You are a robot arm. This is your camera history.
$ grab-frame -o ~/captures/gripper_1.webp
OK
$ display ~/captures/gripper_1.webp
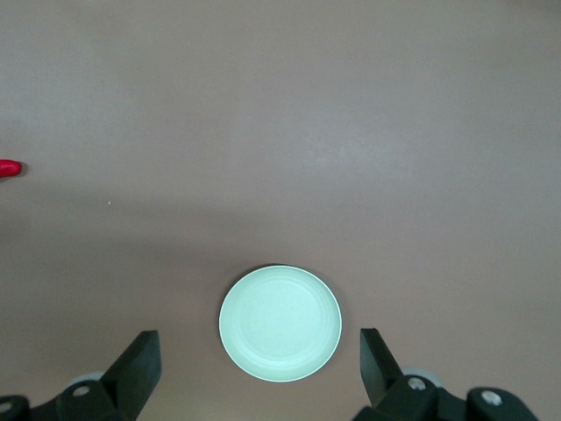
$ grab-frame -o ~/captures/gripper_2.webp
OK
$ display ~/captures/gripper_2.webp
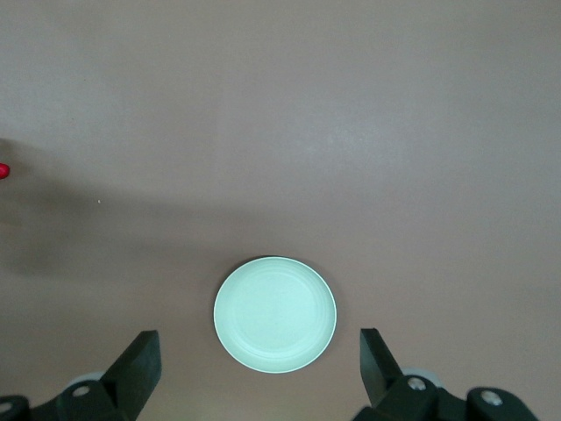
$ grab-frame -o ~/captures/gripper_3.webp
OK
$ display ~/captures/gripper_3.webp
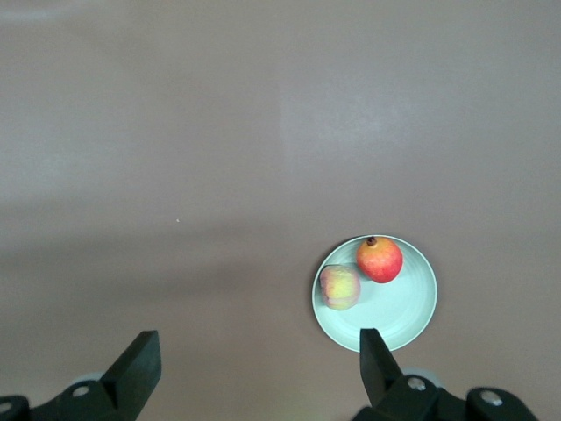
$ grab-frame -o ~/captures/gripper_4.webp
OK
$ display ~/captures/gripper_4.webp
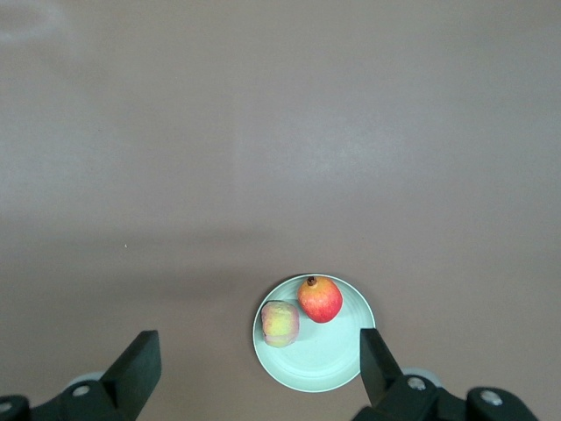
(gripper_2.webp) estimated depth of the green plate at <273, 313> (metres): 0.63
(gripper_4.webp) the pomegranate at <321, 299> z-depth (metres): 0.56
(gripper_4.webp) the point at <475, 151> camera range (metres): 0.61
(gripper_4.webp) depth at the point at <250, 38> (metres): 0.59
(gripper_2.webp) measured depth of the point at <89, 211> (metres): 0.62
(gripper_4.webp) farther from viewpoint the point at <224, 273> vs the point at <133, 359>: point at <224, 273>
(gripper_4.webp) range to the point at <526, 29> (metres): 0.59
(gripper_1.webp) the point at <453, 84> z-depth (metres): 0.58
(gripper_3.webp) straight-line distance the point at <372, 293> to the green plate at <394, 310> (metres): 0.05
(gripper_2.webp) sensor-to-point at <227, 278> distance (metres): 0.61
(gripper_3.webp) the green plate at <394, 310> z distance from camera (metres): 0.62
